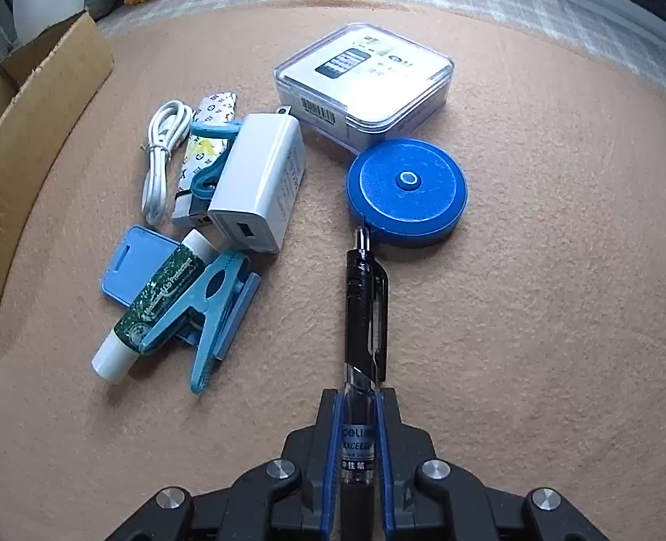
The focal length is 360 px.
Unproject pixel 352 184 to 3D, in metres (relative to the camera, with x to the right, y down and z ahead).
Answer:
(0.008, -0.035, 0.142)

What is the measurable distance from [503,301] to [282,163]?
0.100 m

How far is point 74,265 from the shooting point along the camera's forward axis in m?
0.157

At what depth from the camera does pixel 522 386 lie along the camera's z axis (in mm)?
118

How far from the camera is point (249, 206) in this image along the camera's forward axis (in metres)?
0.117

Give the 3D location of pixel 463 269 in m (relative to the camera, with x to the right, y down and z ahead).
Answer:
(0.052, -0.001, 0.138)

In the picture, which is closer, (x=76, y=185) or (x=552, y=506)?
(x=552, y=506)

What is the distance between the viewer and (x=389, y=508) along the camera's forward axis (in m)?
0.065

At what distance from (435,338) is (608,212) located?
0.119 m

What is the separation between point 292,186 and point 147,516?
12.4cm

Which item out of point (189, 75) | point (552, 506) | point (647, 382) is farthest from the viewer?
point (189, 75)

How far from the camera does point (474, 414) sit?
0.383ft

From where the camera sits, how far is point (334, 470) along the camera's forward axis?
0.251ft

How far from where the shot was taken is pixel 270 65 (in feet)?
0.647

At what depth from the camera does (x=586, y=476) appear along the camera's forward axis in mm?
100

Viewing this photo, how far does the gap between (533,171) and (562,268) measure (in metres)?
0.053

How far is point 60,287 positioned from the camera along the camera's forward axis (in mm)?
153

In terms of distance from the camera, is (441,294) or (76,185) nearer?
(441,294)

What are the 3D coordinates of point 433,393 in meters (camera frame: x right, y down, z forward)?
(0.036, 0.045, 0.121)

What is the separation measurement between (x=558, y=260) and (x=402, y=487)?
121 mm

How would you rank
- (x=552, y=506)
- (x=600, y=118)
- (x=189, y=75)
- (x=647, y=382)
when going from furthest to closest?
1. (x=189, y=75)
2. (x=600, y=118)
3. (x=647, y=382)
4. (x=552, y=506)

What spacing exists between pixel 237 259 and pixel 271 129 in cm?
5.1
